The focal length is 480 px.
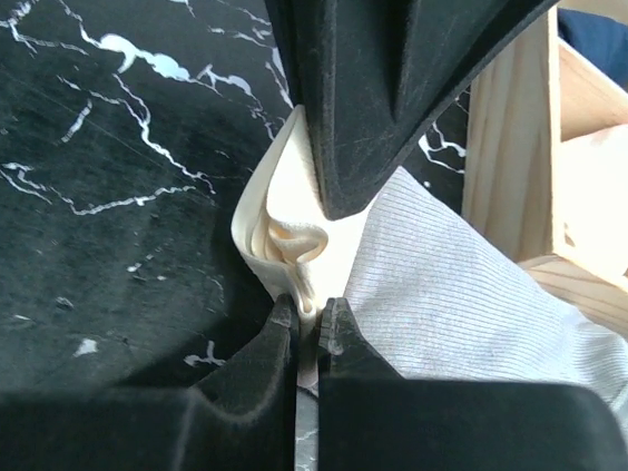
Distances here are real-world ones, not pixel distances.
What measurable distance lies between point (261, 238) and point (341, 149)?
3.8cm

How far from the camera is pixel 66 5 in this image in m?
0.16

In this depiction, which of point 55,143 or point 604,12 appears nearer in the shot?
point 55,143

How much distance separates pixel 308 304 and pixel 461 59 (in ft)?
0.26

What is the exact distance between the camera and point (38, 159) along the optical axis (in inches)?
5.63

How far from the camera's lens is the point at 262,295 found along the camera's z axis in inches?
6.44

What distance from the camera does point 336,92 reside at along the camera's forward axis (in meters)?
0.12

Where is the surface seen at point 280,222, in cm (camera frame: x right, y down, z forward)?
(-1.0, -0.4, 14.2)

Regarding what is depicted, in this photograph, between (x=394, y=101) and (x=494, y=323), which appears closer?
(x=394, y=101)

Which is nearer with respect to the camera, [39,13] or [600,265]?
[39,13]

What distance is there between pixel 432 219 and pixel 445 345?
0.04 m

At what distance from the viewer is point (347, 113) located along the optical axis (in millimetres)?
121

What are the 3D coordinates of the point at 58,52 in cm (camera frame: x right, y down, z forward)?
(-7.9, -5.7, 15.5)

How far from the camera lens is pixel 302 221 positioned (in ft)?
0.47

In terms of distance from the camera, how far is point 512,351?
0.18 metres

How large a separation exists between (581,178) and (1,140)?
0.22 m

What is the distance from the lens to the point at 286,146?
0.14m
